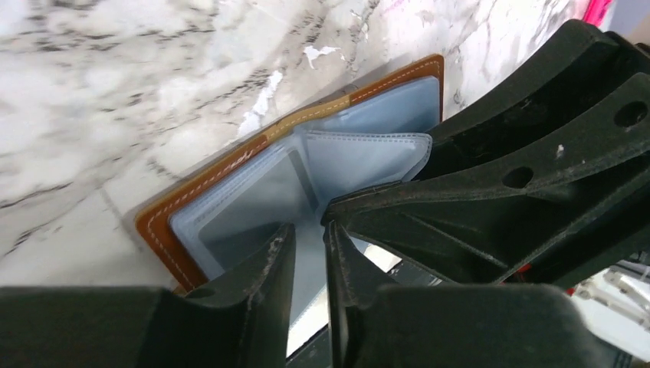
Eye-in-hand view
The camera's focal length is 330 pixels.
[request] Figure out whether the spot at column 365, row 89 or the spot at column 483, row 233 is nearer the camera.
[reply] The spot at column 483, row 233.
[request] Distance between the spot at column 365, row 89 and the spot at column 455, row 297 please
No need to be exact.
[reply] Close to 6 in.
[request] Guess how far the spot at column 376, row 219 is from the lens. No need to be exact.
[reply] Estimated at 6 in.
